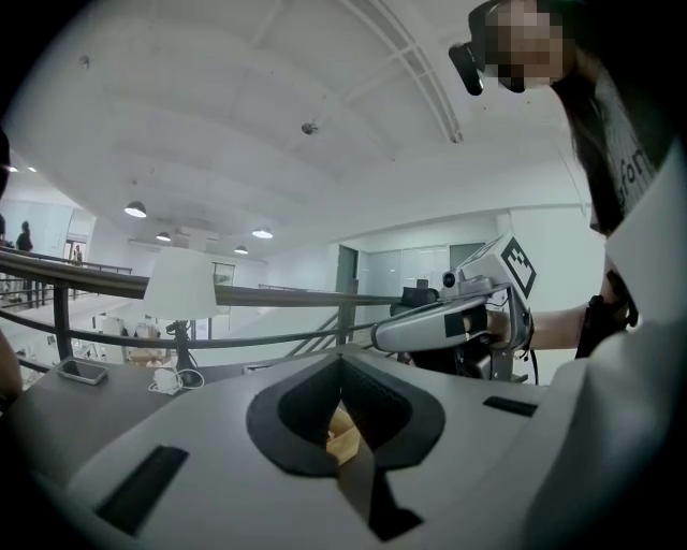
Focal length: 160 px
Let me know the depth of point (x=336, y=252). Give it in metres. Answer in JSON. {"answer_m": 4.28}
Point (x=390, y=332) is less than 0.092m from camera, true? Answer in JSON. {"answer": false}
which one closer to camera, point (x=337, y=181) or point (x=470, y=337)? Answer in JSON. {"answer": "point (x=470, y=337)"}
Tell me how far into the scene point (x=402, y=261) sits, measured from the camera. Give it in metres. Answer in JSON. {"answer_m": 4.27}
